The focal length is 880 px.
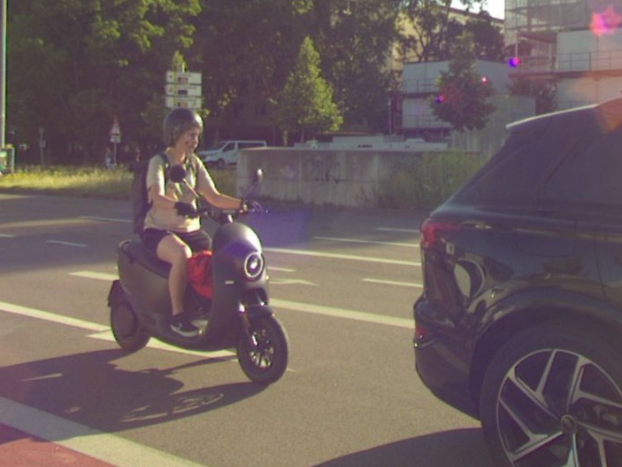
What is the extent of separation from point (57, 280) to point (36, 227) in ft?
20.8

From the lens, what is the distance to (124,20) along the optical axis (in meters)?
65.2

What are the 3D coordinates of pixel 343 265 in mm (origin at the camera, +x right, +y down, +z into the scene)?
(387, 349, 10421)

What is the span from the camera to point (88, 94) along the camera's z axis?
61226mm

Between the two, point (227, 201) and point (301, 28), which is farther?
point (301, 28)

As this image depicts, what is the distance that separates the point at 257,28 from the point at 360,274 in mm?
65352

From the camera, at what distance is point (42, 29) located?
60908 millimetres

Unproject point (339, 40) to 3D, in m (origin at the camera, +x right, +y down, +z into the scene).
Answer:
(2.48, -16.83, 77.86)

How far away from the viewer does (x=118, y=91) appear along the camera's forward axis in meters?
62.2

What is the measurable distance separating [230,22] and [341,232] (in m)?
59.3

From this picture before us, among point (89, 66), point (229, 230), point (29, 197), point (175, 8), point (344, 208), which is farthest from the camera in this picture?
point (175, 8)

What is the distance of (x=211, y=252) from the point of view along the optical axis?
595cm

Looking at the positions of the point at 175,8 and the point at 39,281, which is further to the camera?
the point at 175,8

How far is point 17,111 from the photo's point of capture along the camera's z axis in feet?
195

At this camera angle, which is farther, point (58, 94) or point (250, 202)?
point (58, 94)

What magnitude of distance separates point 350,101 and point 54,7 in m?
25.9

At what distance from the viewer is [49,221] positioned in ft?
54.8

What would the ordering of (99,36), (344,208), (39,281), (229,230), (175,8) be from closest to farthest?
1. (229,230)
2. (39,281)
3. (344,208)
4. (99,36)
5. (175,8)

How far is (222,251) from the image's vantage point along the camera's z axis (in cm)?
599

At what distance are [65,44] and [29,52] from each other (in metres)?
2.69

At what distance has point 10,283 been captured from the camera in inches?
383

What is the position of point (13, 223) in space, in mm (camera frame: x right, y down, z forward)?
(-5483, -214, 16621)

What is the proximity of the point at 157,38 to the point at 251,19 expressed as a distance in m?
12.1
